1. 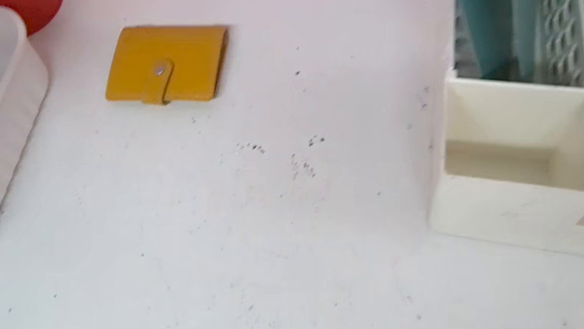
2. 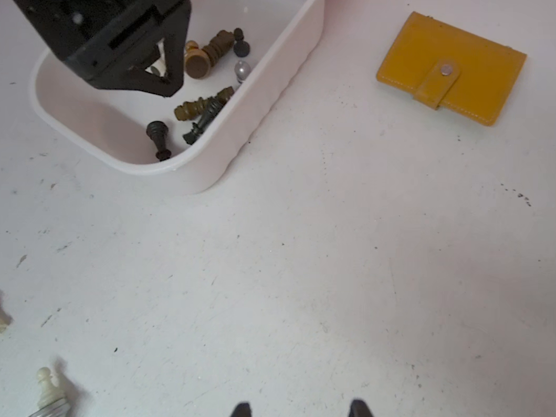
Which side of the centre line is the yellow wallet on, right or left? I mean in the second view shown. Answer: right
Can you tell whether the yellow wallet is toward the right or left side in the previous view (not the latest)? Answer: left
